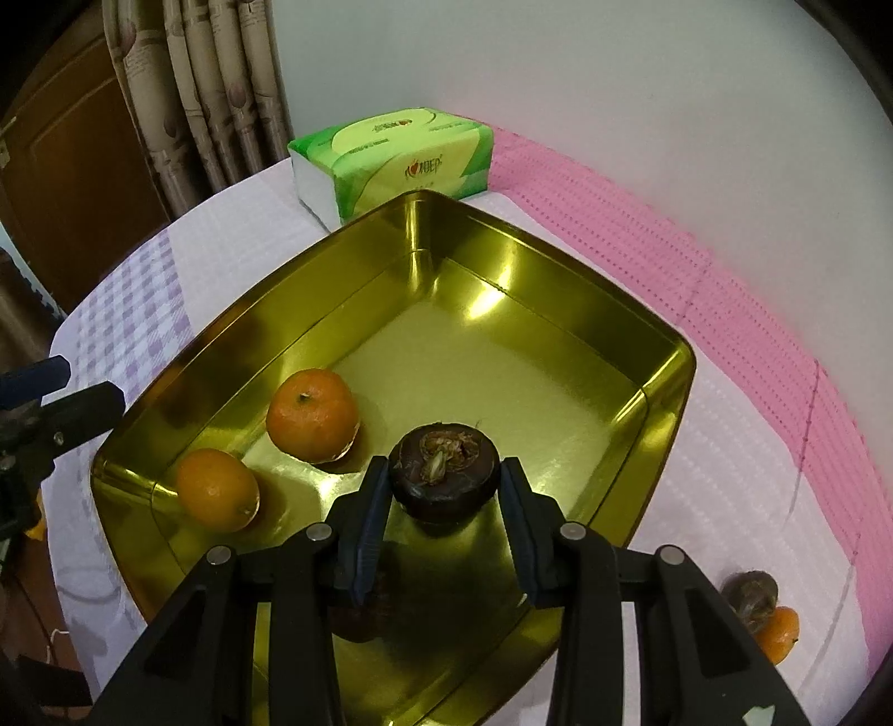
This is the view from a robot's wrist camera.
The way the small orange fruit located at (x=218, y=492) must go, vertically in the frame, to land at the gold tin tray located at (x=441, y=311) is up.
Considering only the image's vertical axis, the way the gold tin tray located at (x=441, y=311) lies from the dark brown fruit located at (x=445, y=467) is up.
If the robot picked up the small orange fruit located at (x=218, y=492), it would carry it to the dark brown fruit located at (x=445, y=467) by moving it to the right in the frame.
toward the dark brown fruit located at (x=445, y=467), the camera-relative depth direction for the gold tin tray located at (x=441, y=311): closer
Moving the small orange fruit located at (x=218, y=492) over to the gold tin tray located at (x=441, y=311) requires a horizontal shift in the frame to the right.
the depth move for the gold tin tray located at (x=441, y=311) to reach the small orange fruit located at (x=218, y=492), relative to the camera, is closer
